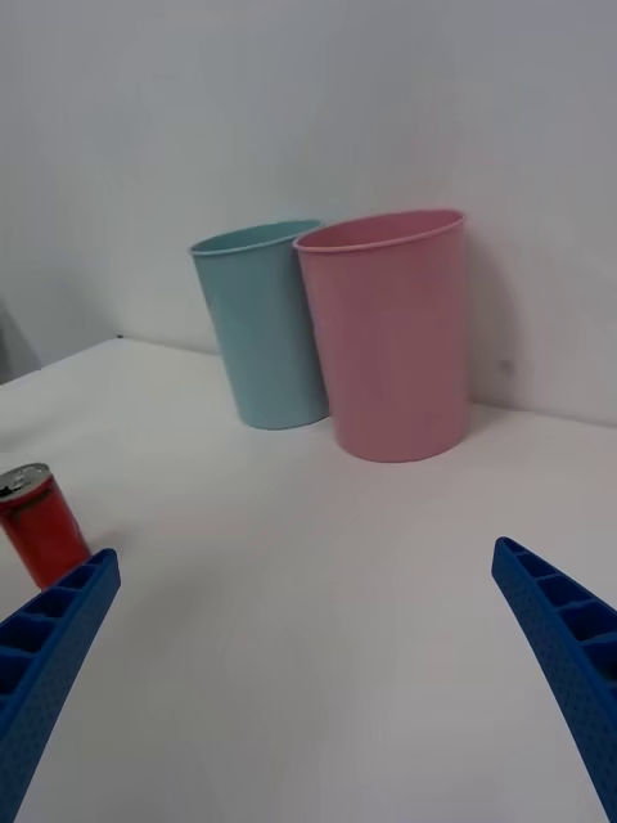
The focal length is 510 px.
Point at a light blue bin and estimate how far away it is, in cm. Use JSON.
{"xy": [256, 298], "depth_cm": 54.5}
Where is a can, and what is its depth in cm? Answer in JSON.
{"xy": [32, 509], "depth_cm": 40.2}
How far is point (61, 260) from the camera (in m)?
1.174
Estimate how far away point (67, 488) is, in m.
0.592
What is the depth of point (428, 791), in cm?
25.6
